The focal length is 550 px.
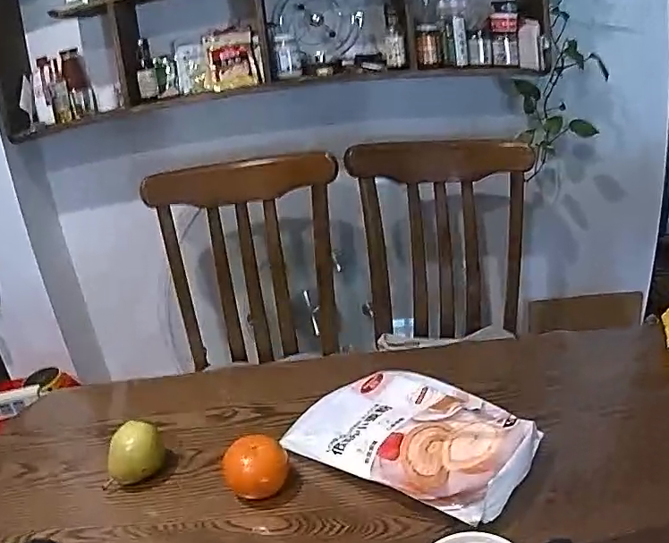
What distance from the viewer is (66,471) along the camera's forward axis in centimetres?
52.5

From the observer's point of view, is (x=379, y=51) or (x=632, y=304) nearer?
(x=379, y=51)

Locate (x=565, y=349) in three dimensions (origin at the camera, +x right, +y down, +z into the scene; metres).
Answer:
(0.300, 0.090, 0.662)

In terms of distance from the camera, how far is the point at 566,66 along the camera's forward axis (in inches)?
49.24

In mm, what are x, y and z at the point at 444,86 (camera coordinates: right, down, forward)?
(276, -480, 1331)

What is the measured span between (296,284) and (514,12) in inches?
35.39

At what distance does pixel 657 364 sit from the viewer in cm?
61.2

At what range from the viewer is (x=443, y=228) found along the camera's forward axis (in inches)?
50.98

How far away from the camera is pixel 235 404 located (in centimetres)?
61.2

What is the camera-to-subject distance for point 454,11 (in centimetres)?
115.8

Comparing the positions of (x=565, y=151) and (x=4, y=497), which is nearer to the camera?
(x=4, y=497)

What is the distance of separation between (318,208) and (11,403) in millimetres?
881

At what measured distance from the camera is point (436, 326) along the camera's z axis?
140.4 centimetres

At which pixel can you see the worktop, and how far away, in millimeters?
(351, 520), 444 millimeters

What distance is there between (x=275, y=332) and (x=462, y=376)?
31.91 inches

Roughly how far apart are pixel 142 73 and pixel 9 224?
51.1 centimetres

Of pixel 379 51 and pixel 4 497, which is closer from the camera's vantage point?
pixel 4 497

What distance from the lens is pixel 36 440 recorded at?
0.58m
